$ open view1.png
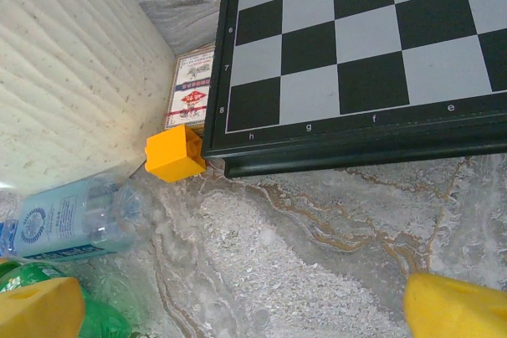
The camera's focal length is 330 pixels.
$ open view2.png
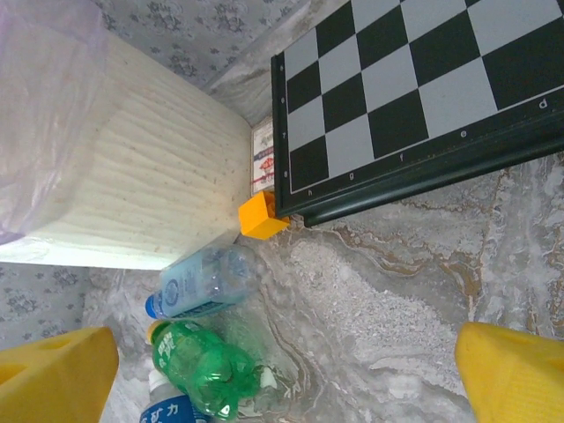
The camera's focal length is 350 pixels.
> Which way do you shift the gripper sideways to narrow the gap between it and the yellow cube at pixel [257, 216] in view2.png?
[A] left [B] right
[A] left
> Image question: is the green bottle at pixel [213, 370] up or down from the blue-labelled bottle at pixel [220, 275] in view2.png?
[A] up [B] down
[B] down
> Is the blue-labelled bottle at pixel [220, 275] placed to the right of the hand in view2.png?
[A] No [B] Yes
[A] No
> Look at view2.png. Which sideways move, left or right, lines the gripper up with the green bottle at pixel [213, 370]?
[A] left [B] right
[A] left
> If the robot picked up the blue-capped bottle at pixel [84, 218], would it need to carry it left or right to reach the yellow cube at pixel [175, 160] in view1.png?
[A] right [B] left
[A] right
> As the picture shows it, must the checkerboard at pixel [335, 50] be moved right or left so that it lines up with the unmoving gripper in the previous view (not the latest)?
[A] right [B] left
[B] left
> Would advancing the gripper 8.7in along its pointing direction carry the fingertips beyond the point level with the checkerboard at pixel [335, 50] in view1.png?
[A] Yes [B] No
[A] Yes
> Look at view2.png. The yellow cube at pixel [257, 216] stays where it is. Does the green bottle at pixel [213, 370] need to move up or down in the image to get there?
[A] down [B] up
[B] up
